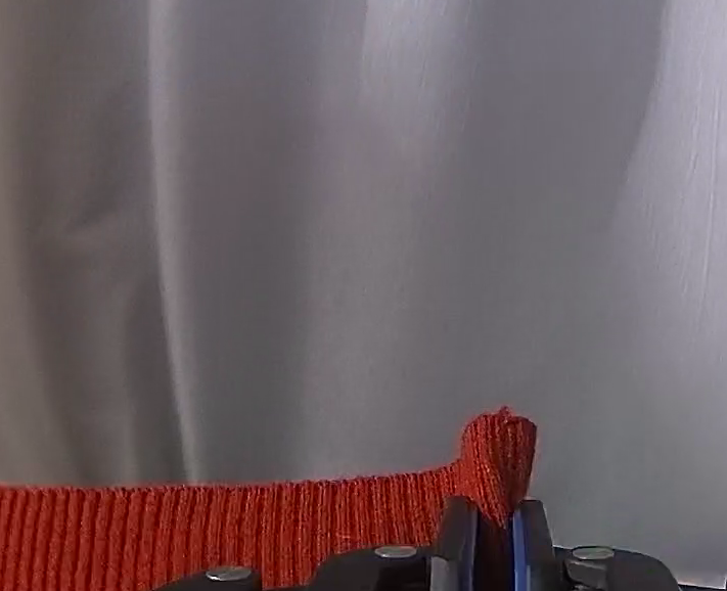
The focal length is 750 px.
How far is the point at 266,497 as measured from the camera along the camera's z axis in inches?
6.14

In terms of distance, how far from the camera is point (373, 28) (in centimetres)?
24.6

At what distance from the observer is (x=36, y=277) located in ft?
1.042

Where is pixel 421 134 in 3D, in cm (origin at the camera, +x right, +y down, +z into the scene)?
(1.9, -5.5, 25.9)

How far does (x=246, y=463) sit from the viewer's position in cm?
33.9

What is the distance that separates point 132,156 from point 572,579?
0.830 ft

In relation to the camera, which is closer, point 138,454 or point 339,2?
point 339,2

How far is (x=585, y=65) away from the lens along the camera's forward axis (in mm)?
238

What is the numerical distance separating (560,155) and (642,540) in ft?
0.602

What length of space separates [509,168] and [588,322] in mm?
67

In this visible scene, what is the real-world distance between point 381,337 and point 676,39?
6.13 inches

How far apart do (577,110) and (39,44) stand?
0.208 meters

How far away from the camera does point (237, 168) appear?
277mm

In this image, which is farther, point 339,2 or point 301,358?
point 301,358

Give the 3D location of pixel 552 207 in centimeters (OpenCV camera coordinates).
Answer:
(6.6, -3.1, 26.1)

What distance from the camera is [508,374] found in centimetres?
29.5

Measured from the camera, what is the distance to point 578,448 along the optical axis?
304mm

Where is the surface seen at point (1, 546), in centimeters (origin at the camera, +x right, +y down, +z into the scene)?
(-8.2, 5.3, 14.8)

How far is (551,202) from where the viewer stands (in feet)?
0.856

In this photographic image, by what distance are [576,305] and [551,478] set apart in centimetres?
8.4

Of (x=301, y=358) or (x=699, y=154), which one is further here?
(x=301, y=358)
